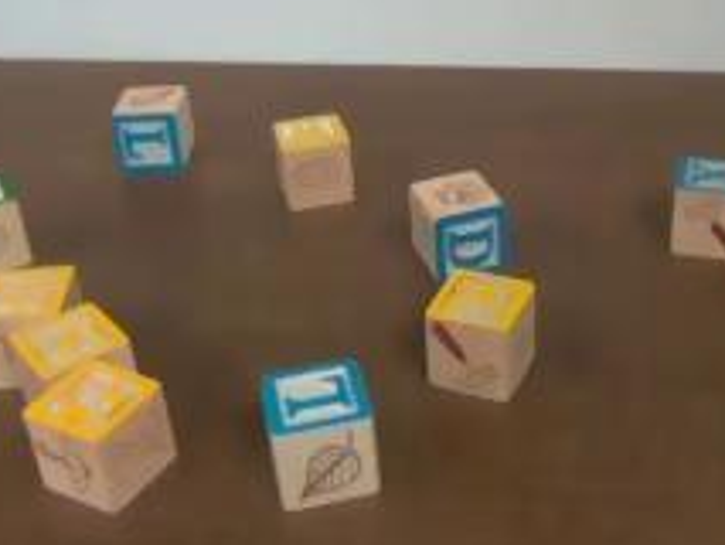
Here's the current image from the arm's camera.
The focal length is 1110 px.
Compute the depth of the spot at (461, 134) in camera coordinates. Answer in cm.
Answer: about 55.1 cm
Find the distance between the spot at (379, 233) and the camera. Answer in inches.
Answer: about 18.9 in
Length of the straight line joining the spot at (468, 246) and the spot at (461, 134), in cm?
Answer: about 12.9 cm
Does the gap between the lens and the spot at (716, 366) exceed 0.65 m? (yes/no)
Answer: no
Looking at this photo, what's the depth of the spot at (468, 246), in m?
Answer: about 0.437 m
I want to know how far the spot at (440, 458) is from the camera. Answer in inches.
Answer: about 14.1 in
